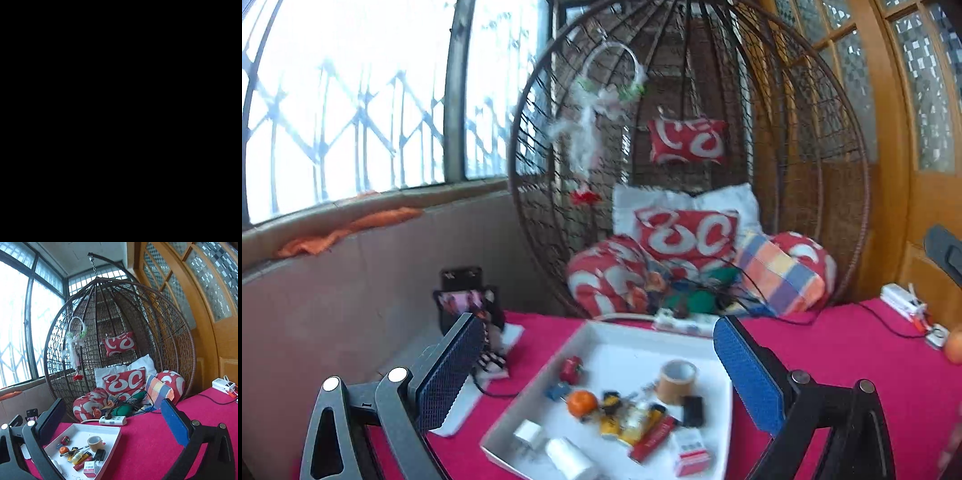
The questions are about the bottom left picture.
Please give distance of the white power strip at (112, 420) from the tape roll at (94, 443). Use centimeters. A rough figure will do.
18 cm

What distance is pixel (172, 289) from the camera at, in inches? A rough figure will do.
28 in

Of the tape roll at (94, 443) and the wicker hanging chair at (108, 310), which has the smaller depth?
the tape roll

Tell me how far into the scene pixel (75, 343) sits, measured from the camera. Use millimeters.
762 mm

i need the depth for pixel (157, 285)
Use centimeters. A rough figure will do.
94 cm

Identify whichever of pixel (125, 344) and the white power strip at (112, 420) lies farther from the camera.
pixel (125, 344)

